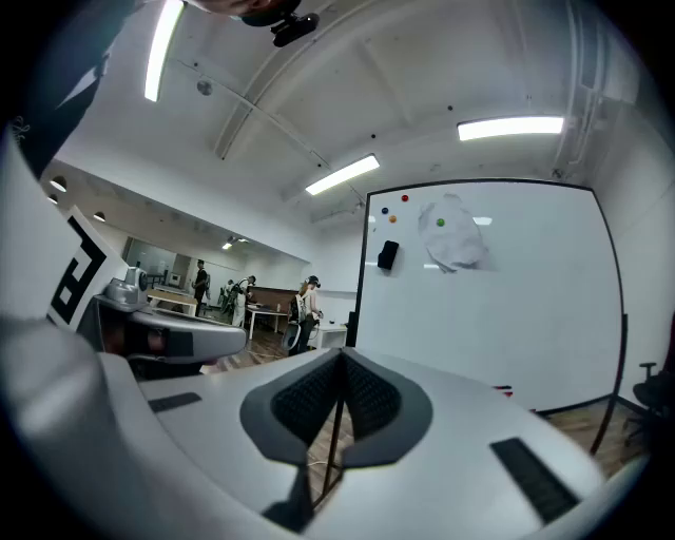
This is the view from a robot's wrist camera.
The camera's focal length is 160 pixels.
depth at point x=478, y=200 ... 1.7 feet
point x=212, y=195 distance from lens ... 7.5 feet
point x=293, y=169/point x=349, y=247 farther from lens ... point x=349, y=247
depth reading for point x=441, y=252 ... 1.8 feet
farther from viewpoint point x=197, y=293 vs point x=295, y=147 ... point x=197, y=293
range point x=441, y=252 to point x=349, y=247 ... 10.5 feet
